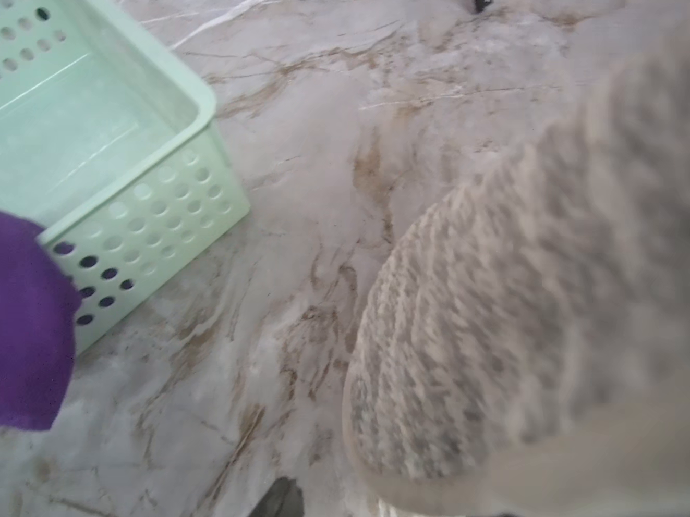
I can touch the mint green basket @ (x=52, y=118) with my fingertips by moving 10.8 inches left, 3.0 inches up and 10.0 inches forward.
